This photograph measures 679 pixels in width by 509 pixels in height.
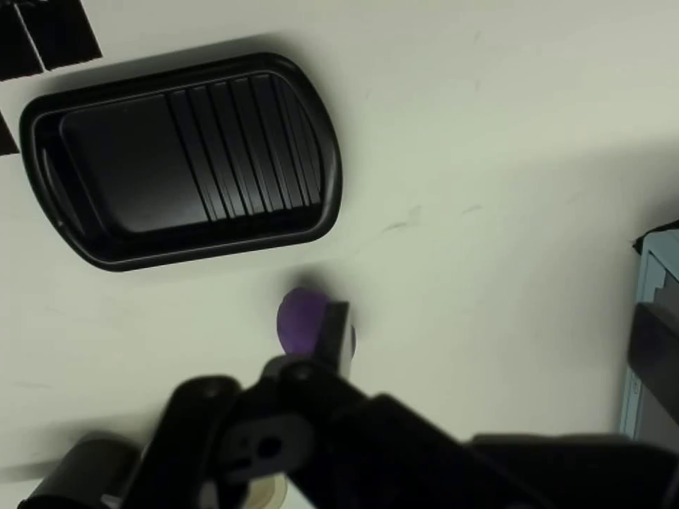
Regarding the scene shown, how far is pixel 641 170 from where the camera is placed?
410 millimetres

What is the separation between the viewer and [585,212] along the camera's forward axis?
0.43m

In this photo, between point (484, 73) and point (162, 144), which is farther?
point (162, 144)

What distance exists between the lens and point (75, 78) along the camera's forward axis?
436 mm

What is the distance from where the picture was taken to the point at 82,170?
1.538 feet

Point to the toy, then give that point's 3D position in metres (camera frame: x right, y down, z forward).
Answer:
[298,321], at (-0.035, 0.057, 0.450)

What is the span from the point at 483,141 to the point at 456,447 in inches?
14.47

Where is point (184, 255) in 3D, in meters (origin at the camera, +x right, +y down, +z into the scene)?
(-0.134, 0.001, 0.470)

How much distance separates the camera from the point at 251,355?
542mm

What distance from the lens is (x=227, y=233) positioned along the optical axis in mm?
466

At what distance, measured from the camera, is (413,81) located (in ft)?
1.32

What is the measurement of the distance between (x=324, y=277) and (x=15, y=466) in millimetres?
466

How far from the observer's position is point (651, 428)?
0.42 metres

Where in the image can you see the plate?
[268,491]

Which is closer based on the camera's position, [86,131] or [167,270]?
[86,131]

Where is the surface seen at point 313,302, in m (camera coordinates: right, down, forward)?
(-0.022, 0.042, 0.463)

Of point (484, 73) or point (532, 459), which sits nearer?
point (532, 459)

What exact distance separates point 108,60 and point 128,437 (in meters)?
0.41

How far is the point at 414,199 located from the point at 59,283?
353 millimetres
